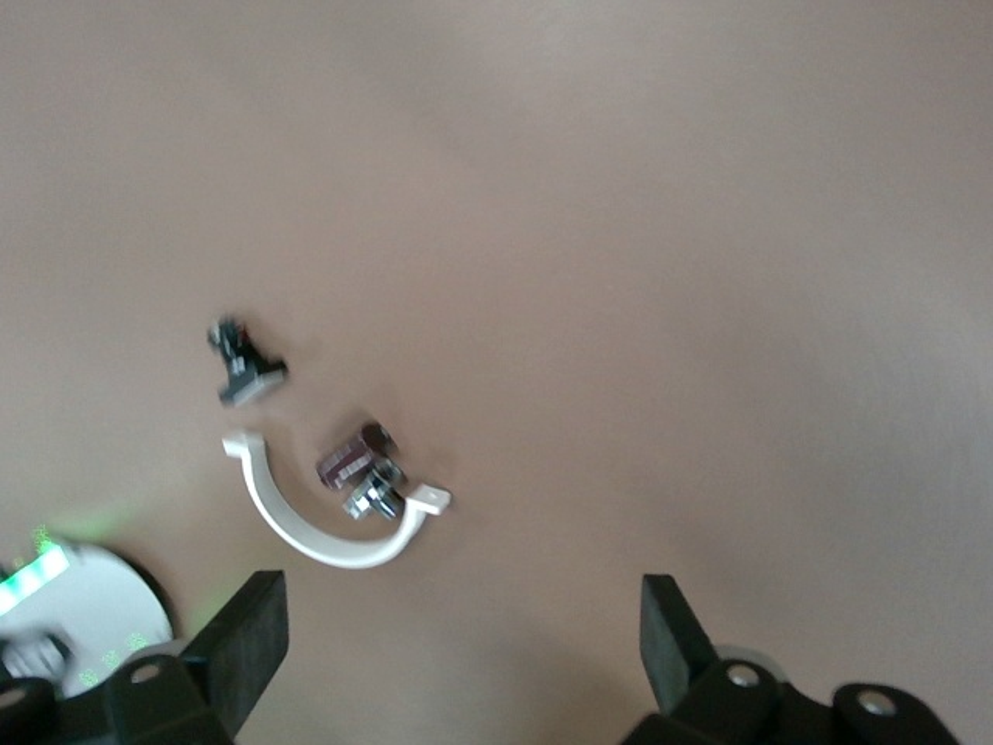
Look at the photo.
Please estimate the fingertips' distance from the curved white clip.
[A] 18.8 centimeters
[B] 78.2 centimeters
[C] 159.5 centimeters
[D] 38.3 centimeters
[D] 38.3 centimeters
